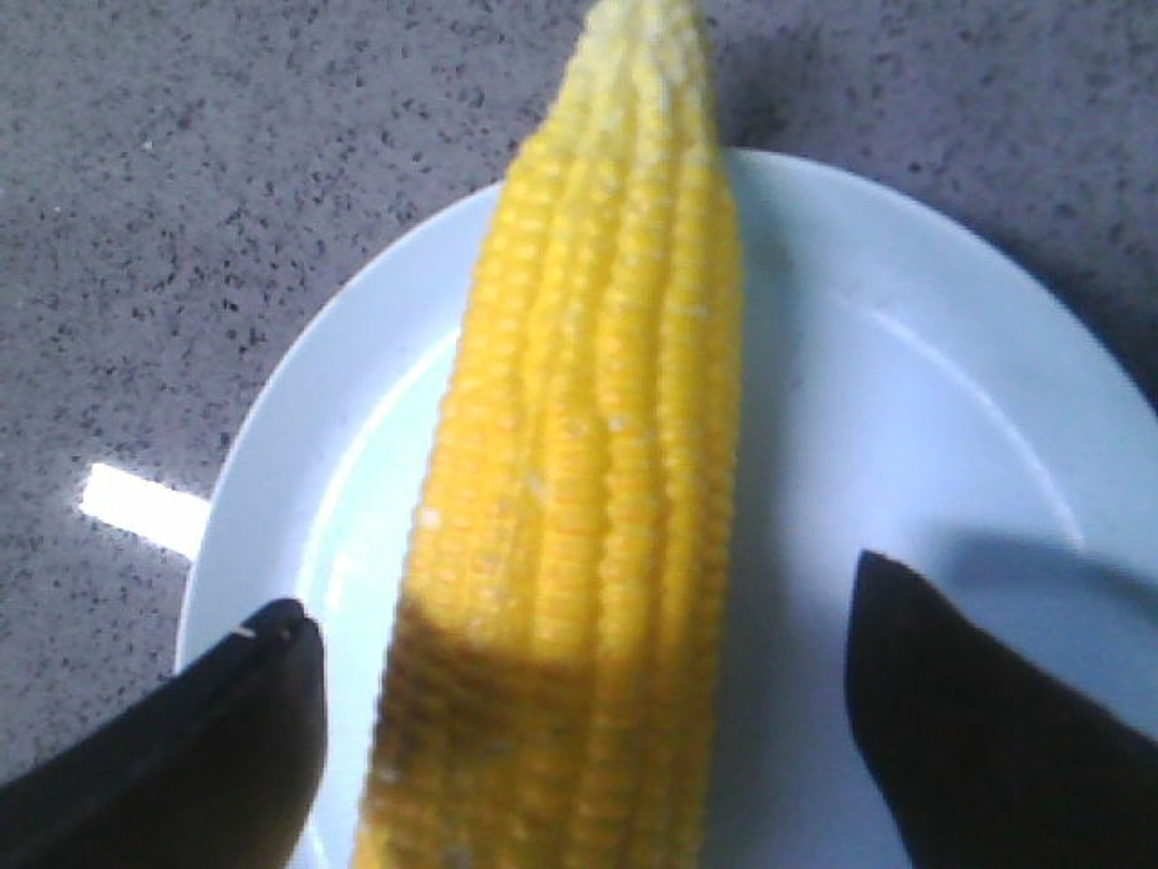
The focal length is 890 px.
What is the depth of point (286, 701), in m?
0.103
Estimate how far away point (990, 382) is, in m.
0.134
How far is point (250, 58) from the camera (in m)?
0.246
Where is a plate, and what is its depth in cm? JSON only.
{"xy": [938, 420], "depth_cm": 14.1}
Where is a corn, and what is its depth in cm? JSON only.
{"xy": [545, 728], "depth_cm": 11.1}
